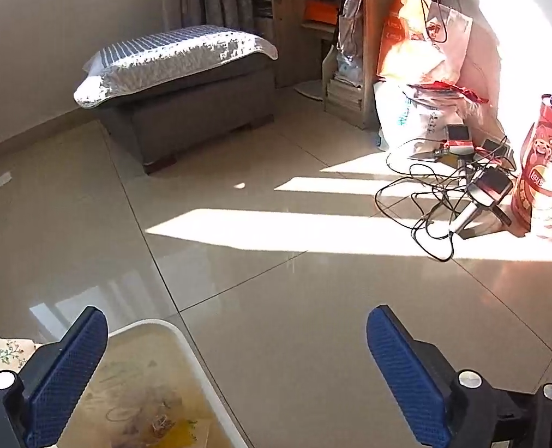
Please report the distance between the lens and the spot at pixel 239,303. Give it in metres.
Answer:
0.67 metres from the camera.
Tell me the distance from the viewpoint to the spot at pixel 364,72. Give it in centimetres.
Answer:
Close to 110 centimetres.
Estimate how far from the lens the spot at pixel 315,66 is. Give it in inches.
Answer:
About 65 inches from the camera.
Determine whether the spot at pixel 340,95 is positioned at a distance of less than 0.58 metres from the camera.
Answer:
Nope
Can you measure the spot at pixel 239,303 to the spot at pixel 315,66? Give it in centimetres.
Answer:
Approximately 141 centimetres.
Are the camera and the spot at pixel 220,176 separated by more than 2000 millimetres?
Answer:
Nope
